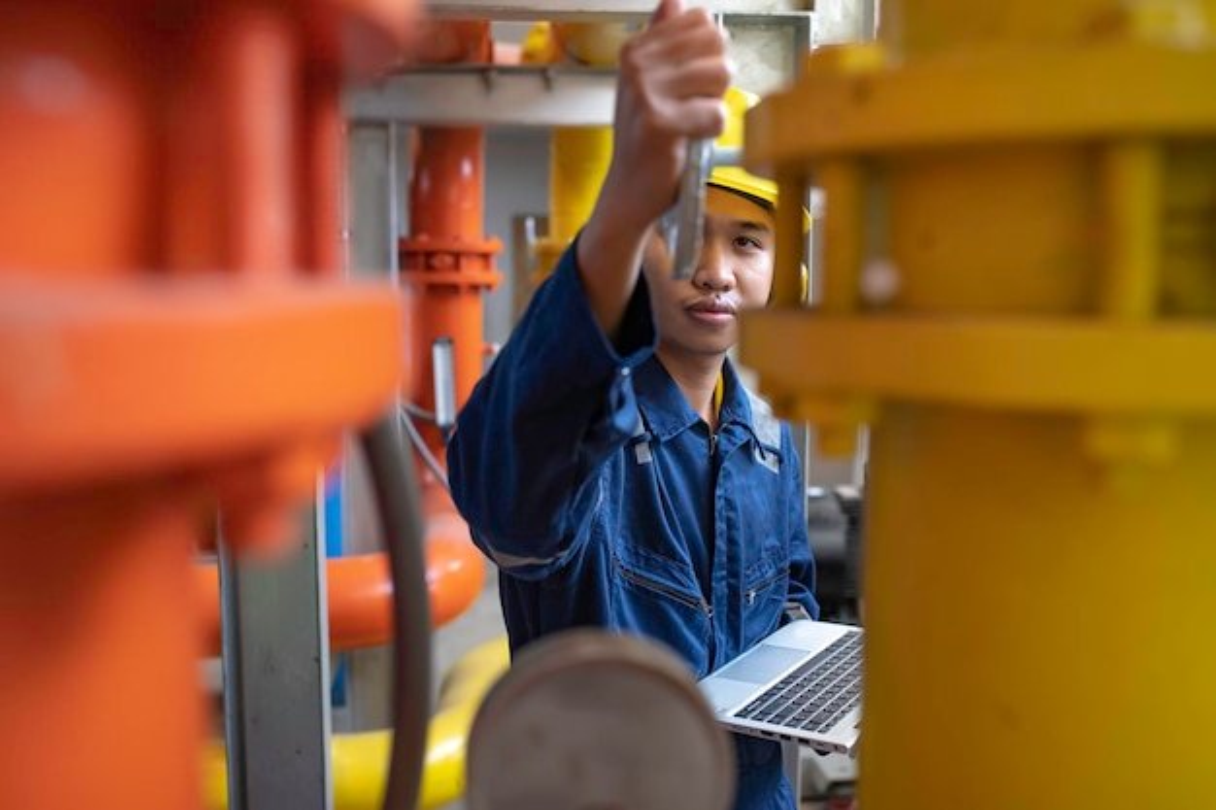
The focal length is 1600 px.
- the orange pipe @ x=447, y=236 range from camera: 4.1 metres
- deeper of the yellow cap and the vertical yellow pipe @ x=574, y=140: the vertical yellow pipe
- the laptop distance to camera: 2.4 metres
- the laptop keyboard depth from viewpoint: 2.4 metres
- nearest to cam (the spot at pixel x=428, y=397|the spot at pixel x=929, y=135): the spot at pixel x=929, y=135
